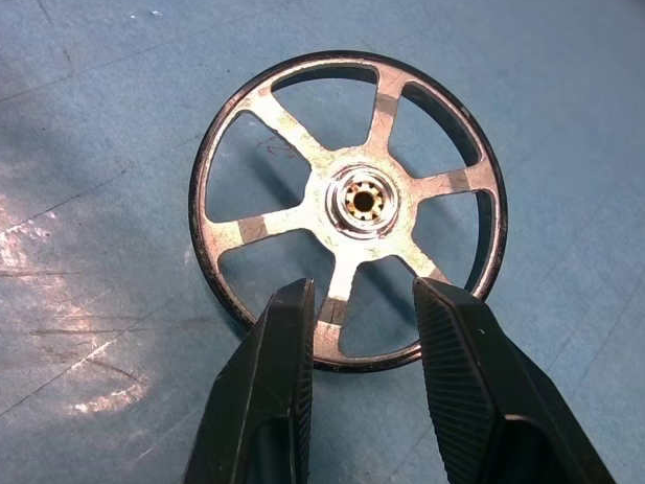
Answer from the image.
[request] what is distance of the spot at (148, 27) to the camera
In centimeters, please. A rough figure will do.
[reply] 15 cm
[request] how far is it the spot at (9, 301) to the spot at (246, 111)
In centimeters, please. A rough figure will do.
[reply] 8 cm
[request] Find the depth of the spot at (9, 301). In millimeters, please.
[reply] 100 mm
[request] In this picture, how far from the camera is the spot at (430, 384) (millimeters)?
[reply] 85 mm
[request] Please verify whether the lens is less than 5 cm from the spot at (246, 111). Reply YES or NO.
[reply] NO
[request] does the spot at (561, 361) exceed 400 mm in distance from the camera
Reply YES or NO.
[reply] NO
